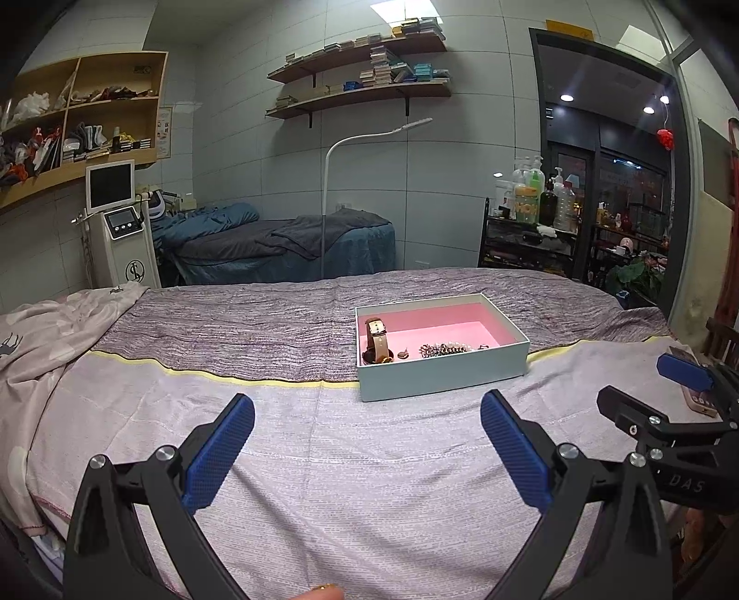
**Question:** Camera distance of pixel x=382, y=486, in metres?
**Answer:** 0.201 metres

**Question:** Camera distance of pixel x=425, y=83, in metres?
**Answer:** 1.040 metres

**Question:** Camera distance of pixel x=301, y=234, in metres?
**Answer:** 1.098 metres

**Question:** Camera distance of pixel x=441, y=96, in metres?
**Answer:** 1.183 metres

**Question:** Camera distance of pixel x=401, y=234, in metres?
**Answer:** 1.628 metres

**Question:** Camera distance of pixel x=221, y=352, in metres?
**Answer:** 0.405 metres

